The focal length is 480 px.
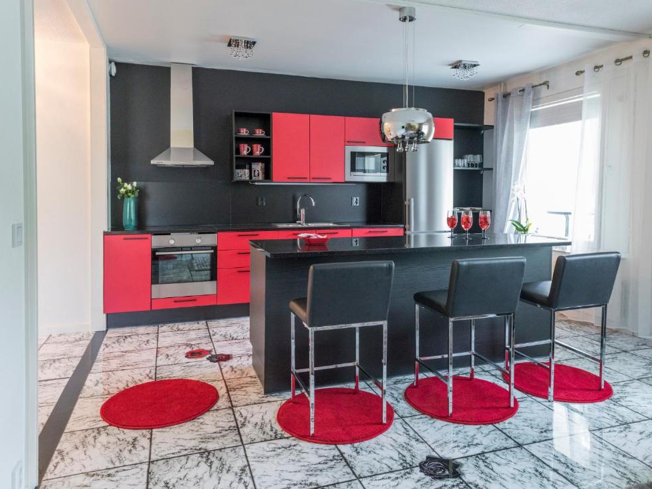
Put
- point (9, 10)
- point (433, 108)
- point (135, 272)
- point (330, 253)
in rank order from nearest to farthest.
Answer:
point (9, 10) < point (330, 253) < point (135, 272) < point (433, 108)

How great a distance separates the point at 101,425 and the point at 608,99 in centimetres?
496

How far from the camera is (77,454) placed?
2.39 metres

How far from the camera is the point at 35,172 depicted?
209cm

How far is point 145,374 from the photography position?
3494 millimetres

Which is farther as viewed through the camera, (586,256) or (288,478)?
(586,256)

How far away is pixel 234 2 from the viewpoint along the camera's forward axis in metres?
3.60

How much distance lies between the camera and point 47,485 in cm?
211

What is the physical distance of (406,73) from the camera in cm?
559

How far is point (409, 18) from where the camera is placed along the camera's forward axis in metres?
3.73

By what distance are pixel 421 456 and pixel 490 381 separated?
1176 millimetres

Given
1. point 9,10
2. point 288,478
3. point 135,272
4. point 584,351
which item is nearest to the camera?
point 9,10

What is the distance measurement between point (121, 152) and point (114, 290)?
5.00ft

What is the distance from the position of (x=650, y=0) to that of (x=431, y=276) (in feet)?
8.59

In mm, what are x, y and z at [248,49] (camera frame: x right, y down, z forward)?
(-725, -1837, 4501)

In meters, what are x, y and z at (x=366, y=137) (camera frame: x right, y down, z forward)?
(0.49, -1.28, 5.75)

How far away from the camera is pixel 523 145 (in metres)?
5.55

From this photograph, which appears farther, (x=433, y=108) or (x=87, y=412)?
(x=433, y=108)

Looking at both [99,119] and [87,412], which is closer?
[87,412]

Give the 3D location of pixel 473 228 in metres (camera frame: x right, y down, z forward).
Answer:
(1.86, -0.21, 6.02)

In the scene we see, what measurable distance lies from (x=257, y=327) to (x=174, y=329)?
1.82 m

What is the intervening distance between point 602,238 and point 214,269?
3.85 m

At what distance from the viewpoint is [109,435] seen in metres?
2.58
